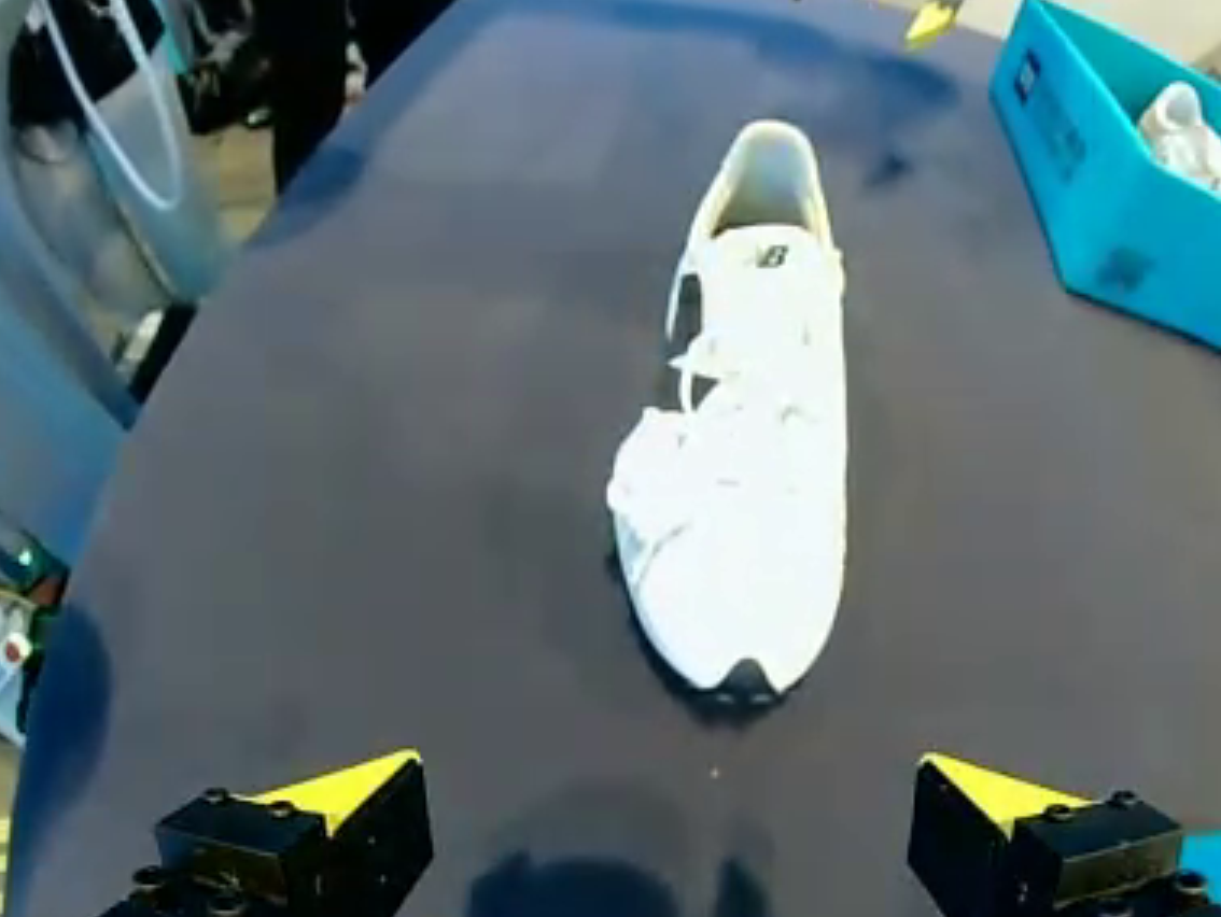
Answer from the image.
[request] Would the box at (1148, 243) be right of centre in a horizontally flipped copy of this image?
A: no
B: yes
[reply] A
[request] Which way should I slide the crop box to centre the box at (1148, 243), left or right?
A: left
B: right
[reply] B
